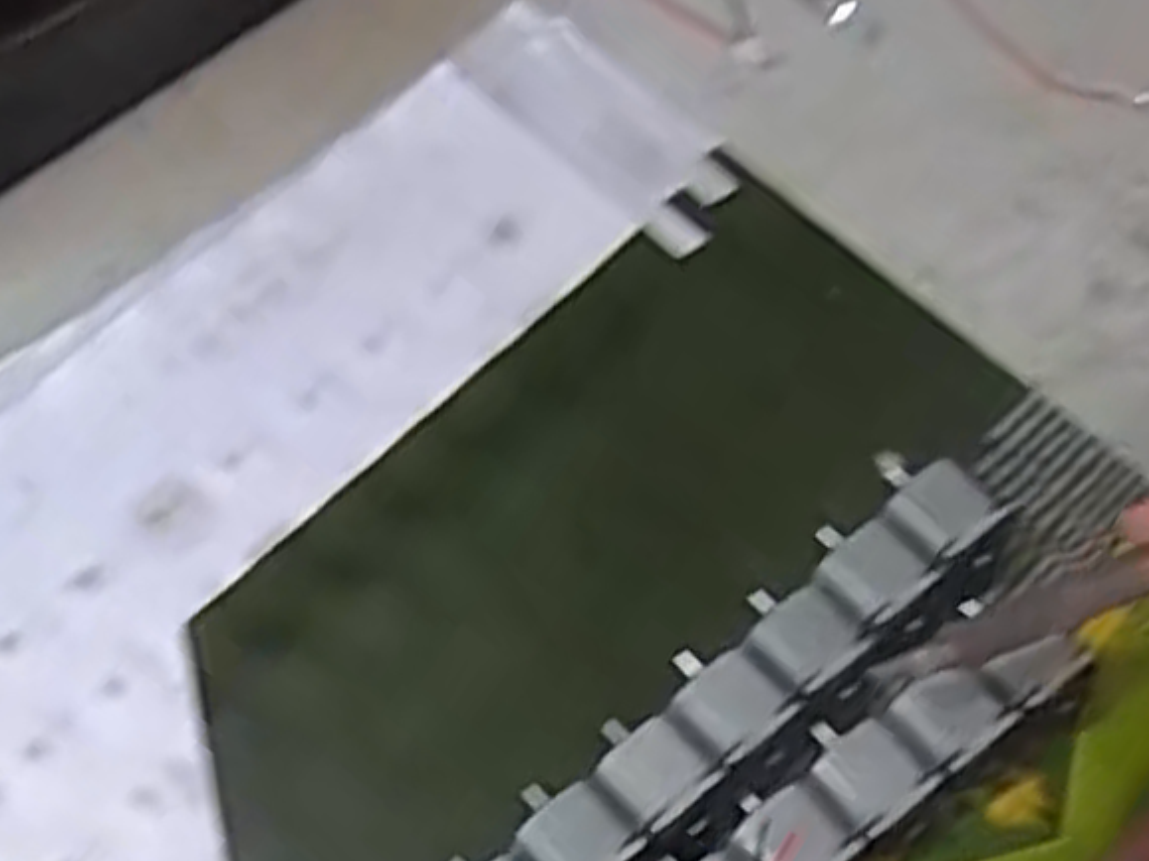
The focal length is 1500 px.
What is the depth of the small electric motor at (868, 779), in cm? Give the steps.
Opposite edges: (844, 734), (905, 808)
Actual span ~ 1.8 cm
Apparent span = sqrt((905 - 844)**2 + (808 - 734)**2) = 96 px
Depth = focal length * actual span / apparent span = 1500 * 1.8 / 96 = 28.1 cm
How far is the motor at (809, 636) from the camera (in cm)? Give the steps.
Opposite edges: (770, 666), (837, 609)
Actual span ~ 1.7 cm
Apparent span = sqrt((837 - 770)**2 + (666 - 609)**2) = 88 px
Depth = focal length * actual span / apparent span = 1500 * 1.7 / 88 = 29.0 cm
